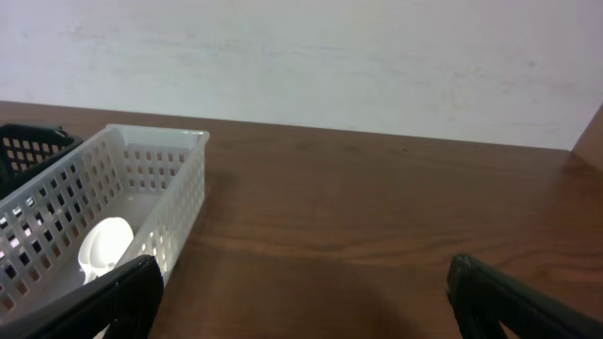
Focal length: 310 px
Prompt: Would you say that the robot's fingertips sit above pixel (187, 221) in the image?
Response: No.

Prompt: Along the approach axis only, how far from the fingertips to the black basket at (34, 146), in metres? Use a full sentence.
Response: Along where the gripper points, the separation between its tips and the black basket at (34, 146) is 0.25 metres.

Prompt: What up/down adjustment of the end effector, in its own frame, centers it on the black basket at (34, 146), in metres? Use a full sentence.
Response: For the arm to point straight at the black basket at (34, 146), its up/down shift in the gripper's frame is 0.05 metres down.

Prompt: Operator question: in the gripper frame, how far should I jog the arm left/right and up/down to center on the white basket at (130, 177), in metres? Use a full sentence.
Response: To center the white basket at (130, 177) on the tool axis, the gripper moves 0.21 metres left and 0.10 metres down.

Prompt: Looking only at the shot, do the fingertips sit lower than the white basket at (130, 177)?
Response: Yes.

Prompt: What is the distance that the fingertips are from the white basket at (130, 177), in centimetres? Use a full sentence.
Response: From the fingertips, the distance to the white basket at (130, 177) comes to 36 centimetres.

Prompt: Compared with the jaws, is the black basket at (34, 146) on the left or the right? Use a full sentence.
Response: For alignment with the black basket at (34, 146), the direction of travel is left.

